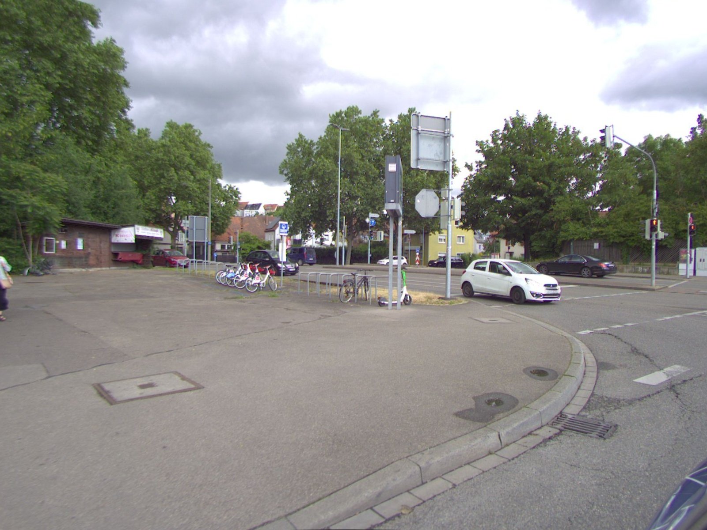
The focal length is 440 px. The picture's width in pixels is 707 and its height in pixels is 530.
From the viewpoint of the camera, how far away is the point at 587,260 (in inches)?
1114

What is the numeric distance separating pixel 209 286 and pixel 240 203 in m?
52.7

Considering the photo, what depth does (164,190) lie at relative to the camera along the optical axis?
2257 inches

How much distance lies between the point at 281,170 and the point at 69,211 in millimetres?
35769

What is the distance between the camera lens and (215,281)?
2197cm

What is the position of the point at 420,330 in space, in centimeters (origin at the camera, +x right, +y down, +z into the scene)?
(135, 127, 892)

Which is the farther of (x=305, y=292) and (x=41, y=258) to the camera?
(x=41, y=258)

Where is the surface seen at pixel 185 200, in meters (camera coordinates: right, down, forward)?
(-22.15, -8.20, 57.52)

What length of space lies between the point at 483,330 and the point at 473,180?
4241cm

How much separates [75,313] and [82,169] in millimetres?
24666

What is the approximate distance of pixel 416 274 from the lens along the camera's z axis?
28.1m

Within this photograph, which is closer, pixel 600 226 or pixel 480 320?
pixel 480 320

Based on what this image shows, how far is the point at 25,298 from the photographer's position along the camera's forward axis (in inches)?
546

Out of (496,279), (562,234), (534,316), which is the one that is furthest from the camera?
(562,234)

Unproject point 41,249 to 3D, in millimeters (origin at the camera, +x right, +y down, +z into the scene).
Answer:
(-15735, -733, 21887)

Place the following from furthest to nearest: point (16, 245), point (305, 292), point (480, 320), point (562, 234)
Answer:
1. point (562, 234)
2. point (16, 245)
3. point (305, 292)
4. point (480, 320)

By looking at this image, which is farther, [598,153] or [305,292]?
[598,153]

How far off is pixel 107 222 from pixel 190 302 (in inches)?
846

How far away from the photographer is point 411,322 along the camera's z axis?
32.6 ft

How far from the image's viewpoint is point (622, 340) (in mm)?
8494

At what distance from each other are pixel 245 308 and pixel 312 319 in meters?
2.84

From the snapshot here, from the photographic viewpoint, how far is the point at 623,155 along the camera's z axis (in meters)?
37.6

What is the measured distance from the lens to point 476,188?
45782 millimetres
